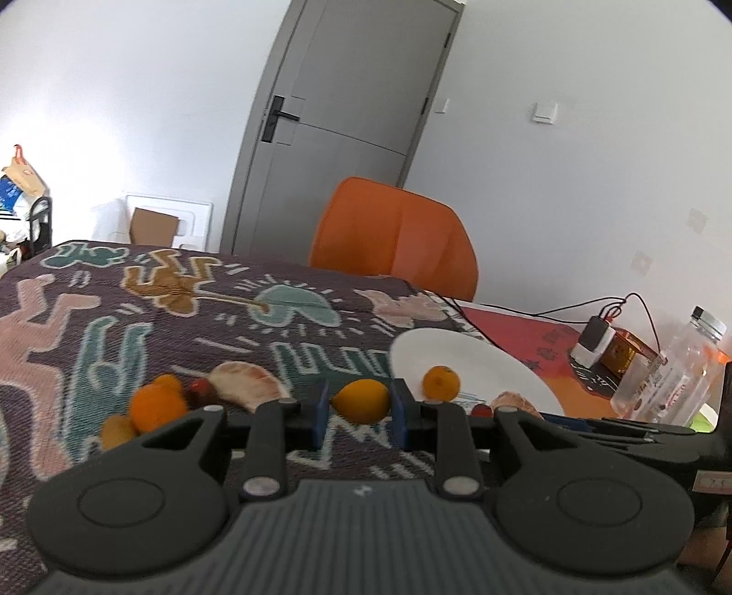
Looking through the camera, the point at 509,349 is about 0.54 metres away.
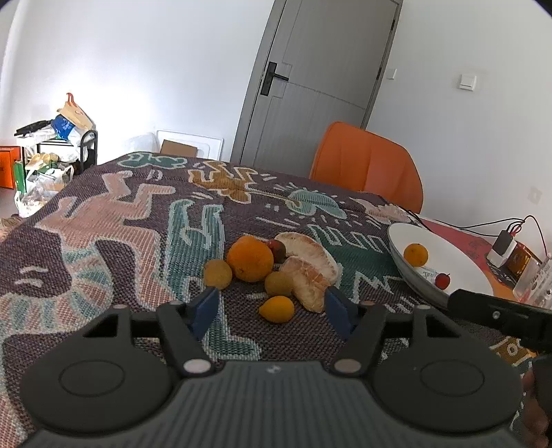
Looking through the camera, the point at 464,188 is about 0.89 metres away.
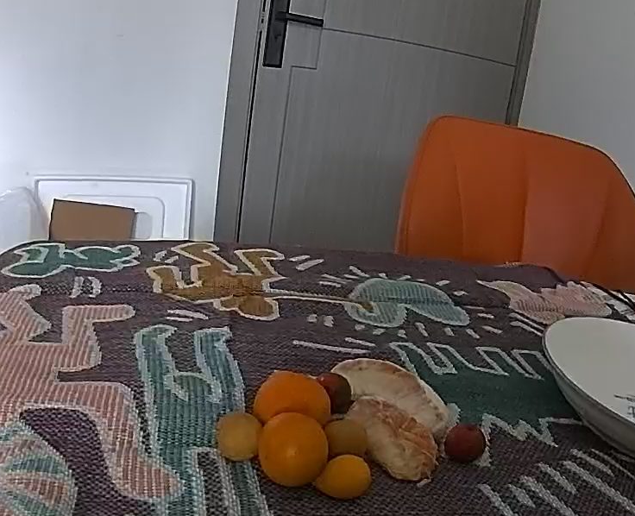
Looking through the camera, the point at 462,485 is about 0.34 metres away.
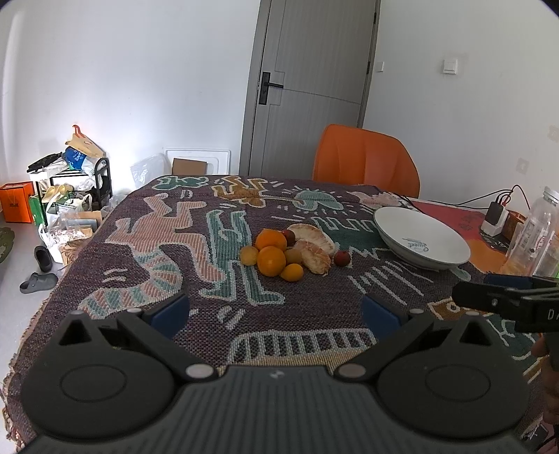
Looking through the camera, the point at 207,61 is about 1.42 metres away.
